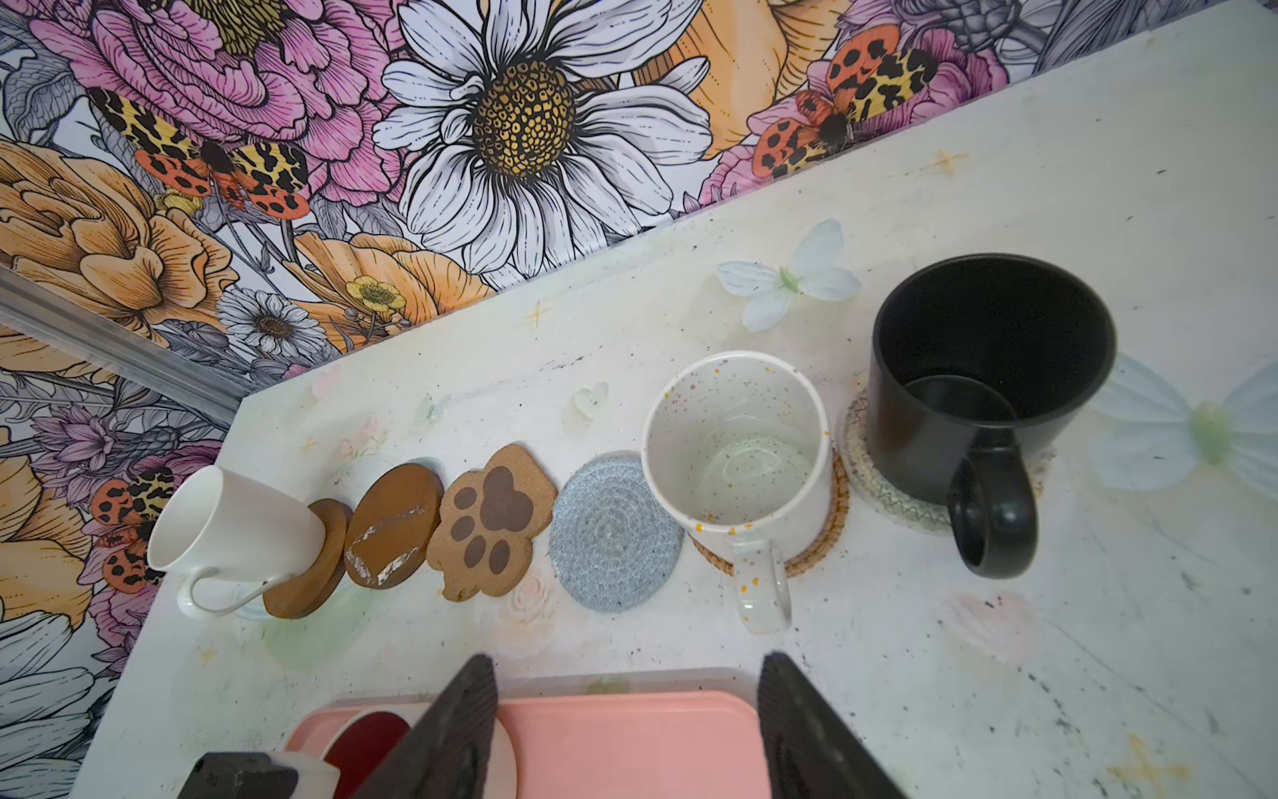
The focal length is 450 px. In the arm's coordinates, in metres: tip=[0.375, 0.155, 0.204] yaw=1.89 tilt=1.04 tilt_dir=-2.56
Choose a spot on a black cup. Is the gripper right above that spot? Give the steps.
Black cup: at (989, 387)
Where the gripper would land: (765, 688)
Offset right in the image ≈ 0.149 m
Offset up in the image ≈ 0.136 m
Image right, in the arm's axes = (cos(yaw), sin(yaw)) = (cos(1.89), sin(1.89)) = (-0.314, 0.949)
Image up, in the arm's axes = (-sin(yaw), cos(yaw)) = (-0.949, -0.314)
Move = offset right × image right + offset up × image up = 0.149 × (-0.314, 0.949) + 0.136 × (-0.949, -0.314) = (-0.176, 0.099) m
Goal = tip + move = (0.375, 0.155) + (-0.176, 0.099) = (0.199, 0.254) m
Distance to move = √((-0.176)² + 0.099²) = 0.202 m
Lined up (within 0.02 m)? 0.202 ≥ 0.02, so no
